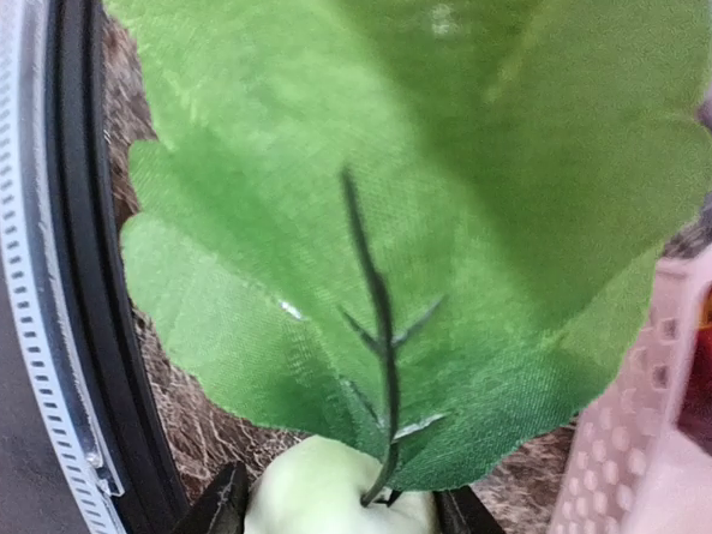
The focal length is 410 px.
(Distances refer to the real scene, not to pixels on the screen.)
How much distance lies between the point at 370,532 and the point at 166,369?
0.175m

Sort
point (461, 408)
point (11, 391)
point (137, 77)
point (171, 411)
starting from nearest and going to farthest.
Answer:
point (461, 408) → point (137, 77) → point (171, 411) → point (11, 391)

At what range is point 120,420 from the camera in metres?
0.221

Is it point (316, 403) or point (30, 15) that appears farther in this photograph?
point (30, 15)

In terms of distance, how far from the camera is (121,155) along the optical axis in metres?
0.196

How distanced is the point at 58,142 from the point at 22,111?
5.3 centimetres

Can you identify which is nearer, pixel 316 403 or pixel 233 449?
pixel 316 403

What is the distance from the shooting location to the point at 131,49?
0.616ft

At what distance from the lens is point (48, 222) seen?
21.0cm

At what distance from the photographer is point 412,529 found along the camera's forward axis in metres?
0.074

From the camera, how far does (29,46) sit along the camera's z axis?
198 mm

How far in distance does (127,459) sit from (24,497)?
199mm

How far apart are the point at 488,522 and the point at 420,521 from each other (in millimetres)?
17

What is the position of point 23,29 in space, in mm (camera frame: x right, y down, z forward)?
(-243, -179, 198)

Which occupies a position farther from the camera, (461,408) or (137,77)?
(137,77)

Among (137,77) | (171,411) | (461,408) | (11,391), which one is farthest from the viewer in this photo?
(11,391)

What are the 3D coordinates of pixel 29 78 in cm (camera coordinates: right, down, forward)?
(-22.4, -13.3, 20.1)

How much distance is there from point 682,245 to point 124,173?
28.6cm

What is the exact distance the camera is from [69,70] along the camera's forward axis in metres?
0.196

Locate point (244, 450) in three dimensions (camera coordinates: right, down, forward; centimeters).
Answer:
(-6.1, 10.2, 20.6)

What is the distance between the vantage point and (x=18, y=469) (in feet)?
0.845

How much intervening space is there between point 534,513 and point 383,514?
0.161 metres

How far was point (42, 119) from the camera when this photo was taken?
0.665 feet
